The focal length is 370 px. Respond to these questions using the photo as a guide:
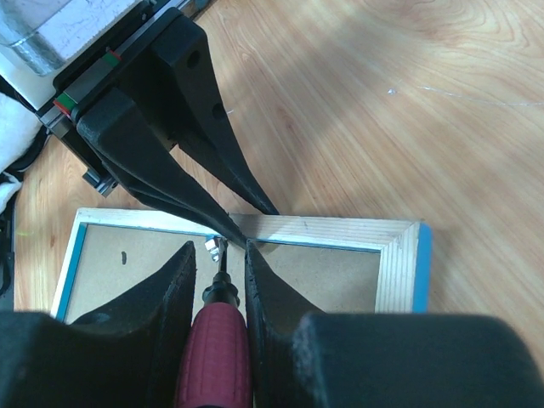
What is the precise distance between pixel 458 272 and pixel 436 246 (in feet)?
0.047

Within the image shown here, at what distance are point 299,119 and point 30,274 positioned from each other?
1.375 ft

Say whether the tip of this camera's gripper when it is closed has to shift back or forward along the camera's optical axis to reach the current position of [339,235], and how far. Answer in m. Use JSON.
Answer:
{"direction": "forward", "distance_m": 0.036}

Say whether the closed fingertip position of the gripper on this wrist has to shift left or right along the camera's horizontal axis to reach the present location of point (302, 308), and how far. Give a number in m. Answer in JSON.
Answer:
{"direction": "right", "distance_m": 0.028}

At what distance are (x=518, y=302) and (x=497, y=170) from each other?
5.5 centimetres

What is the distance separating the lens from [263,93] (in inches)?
10.58

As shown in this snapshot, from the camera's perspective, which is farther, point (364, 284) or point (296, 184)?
point (296, 184)

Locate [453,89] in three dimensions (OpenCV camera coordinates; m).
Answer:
(0.089, -0.056, 0.189)

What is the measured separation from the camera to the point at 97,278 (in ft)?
1.066

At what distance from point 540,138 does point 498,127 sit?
0.053ft

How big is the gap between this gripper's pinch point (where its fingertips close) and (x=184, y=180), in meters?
0.043

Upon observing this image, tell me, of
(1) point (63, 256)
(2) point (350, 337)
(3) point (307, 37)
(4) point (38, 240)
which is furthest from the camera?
(4) point (38, 240)

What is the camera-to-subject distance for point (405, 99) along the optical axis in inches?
7.97

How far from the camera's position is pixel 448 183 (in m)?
0.179

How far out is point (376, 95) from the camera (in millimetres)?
214

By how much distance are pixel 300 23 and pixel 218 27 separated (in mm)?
95

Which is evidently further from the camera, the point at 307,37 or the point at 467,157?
the point at 307,37

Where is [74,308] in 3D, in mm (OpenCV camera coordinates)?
(-193, 102, 338)

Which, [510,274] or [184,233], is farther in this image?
[184,233]

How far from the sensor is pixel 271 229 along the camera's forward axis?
209 millimetres

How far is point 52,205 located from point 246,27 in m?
0.347

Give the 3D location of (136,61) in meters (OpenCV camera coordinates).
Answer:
(-0.052, -0.055, 0.135)

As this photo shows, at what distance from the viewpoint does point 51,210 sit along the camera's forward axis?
45.7cm

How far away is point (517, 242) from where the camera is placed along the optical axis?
0.158 m

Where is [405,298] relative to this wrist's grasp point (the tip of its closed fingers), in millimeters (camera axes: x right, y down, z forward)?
(77, 21, 11)

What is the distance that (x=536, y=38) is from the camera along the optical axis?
17.2cm

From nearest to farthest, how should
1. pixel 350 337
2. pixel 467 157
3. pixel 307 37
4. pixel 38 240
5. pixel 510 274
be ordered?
pixel 350 337 → pixel 510 274 → pixel 467 157 → pixel 307 37 → pixel 38 240
